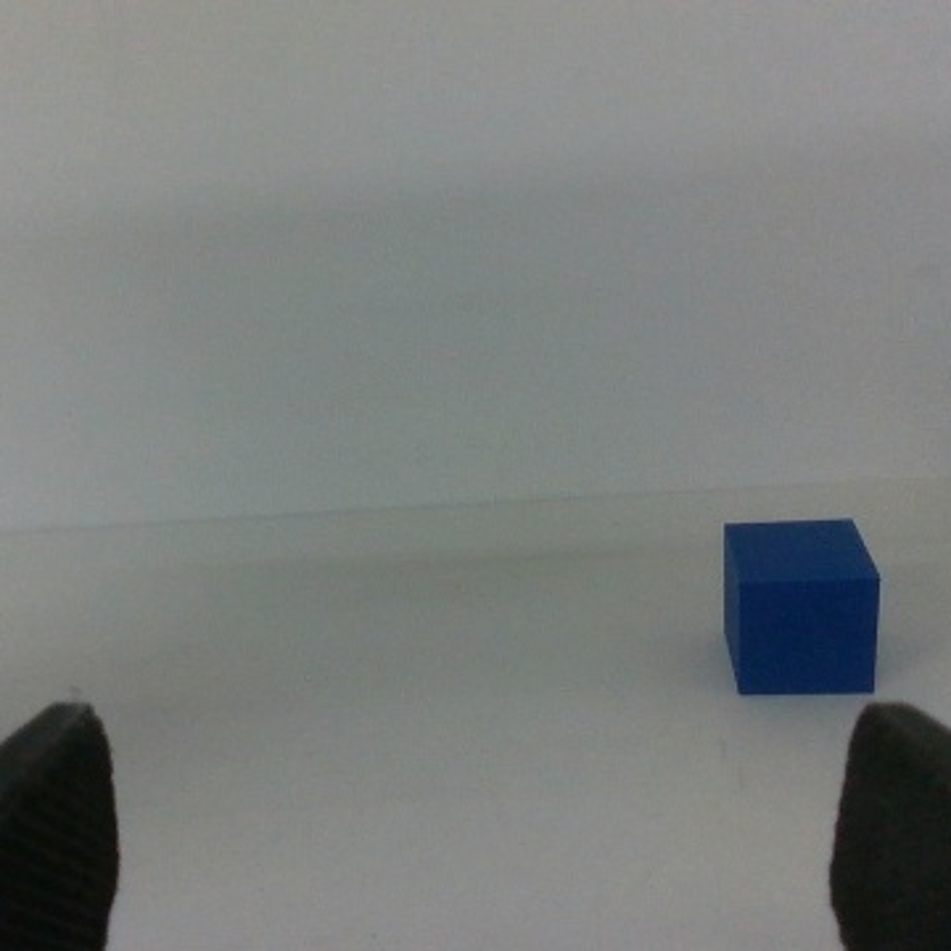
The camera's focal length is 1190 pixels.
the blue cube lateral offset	right: 14 centimeters
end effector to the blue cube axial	30 centimeters
